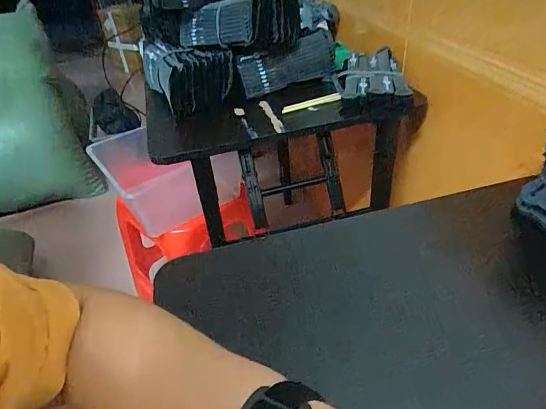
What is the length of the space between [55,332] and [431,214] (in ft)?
1.33

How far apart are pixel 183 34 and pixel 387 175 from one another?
497 millimetres

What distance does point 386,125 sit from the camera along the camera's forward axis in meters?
0.71

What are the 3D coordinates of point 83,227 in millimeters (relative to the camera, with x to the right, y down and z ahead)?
(-757, 94, 1570)

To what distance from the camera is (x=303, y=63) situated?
78.0cm

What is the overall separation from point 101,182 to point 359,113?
1.22m

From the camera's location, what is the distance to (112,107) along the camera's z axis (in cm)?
128.6

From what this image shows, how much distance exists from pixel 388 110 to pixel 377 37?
0.45 metres

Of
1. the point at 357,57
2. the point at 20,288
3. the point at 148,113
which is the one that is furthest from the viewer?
the point at 148,113

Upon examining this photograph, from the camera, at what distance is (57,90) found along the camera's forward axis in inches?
54.13

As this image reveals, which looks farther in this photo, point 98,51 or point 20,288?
point 98,51

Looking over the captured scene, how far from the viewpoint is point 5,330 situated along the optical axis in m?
0.23

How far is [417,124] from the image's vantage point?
732mm

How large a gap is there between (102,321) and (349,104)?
51.5 centimetres

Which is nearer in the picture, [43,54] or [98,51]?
[43,54]

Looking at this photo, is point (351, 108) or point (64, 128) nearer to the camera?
point (351, 108)

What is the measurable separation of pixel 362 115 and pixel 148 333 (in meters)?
0.53

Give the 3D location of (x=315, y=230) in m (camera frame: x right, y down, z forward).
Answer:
(0.049, 0.030, 0.454)

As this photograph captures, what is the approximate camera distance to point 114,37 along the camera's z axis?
223.2cm

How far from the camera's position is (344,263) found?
486mm

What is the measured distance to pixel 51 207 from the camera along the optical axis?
1.59 meters

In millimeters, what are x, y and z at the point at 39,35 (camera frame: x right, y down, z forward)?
(-855, -619, 1439)

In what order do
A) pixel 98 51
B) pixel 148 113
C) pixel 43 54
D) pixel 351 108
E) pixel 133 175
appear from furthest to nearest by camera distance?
pixel 98 51
pixel 43 54
pixel 133 175
pixel 148 113
pixel 351 108
